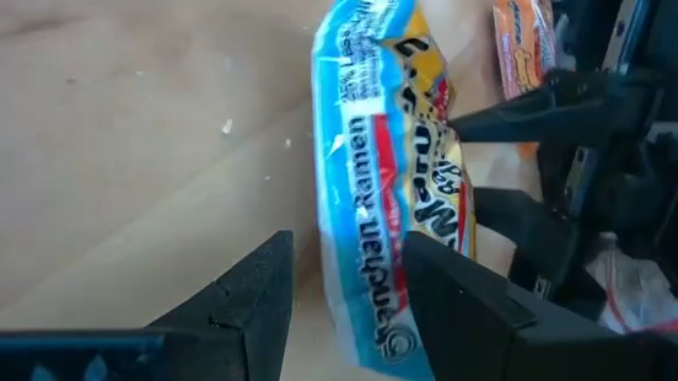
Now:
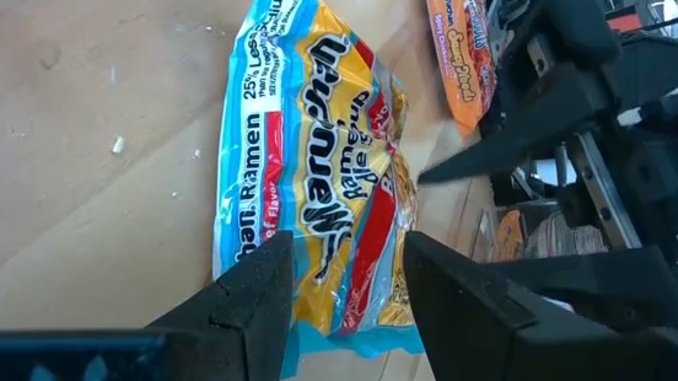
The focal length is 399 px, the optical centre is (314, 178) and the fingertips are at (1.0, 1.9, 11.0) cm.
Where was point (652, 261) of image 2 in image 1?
out of view
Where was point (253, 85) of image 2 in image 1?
[352, 87]
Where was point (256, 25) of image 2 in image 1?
[345, 22]
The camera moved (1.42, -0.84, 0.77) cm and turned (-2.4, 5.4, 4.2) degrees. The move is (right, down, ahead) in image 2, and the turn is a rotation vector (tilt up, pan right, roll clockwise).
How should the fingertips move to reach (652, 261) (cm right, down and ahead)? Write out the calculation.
In image 1: out of view, so can't triangulate
Estimated depth ≈ 14.6 cm
Right of the camera ≈ 12.6 cm
Down from the camera ≈ 3.1 cm
From the fingertips = (right, down, depth) - fingertips = (12.6, 3.1, 14.6) - (1.0, 1.9, 11.0) = (11.6, 1.2, 3.6) cm
If I closed now, would that point be between the fingertips? no
